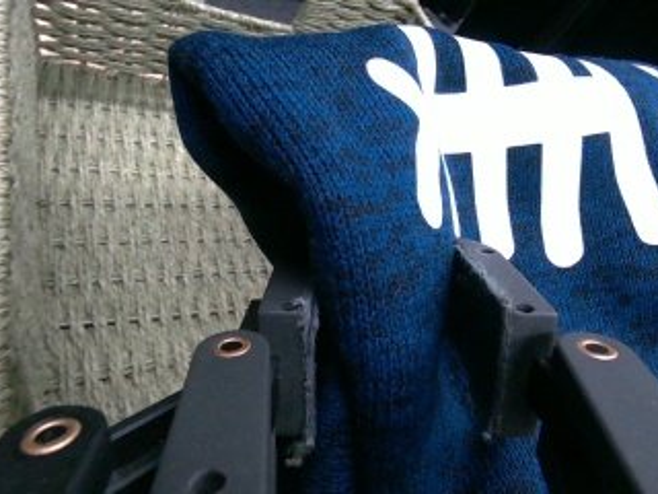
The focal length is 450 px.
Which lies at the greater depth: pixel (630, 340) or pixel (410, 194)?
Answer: pixel (630, 340)
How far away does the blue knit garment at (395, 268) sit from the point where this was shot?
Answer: 8.3 centimeters
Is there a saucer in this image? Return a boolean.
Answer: false
